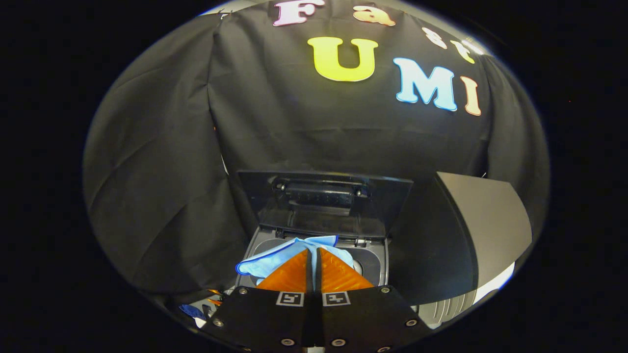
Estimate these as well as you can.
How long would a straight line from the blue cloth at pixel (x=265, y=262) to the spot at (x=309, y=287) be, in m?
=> 0.093 metres
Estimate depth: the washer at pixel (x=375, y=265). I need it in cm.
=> 36.1 centimetres
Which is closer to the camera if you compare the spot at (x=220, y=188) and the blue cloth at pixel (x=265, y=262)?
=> the blue cloth at pixel (x=265, y=262)
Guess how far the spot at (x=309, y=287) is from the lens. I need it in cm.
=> 7.9 centimetres
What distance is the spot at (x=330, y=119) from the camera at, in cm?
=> 70.2 centimetres
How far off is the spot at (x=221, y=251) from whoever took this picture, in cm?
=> 77.2 centimetres
